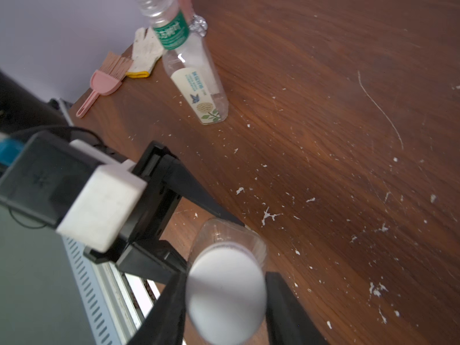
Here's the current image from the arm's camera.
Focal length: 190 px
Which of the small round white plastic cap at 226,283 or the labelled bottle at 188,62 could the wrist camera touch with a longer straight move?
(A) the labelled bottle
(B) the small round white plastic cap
A
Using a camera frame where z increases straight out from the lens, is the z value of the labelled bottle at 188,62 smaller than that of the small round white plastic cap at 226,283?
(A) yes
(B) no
B
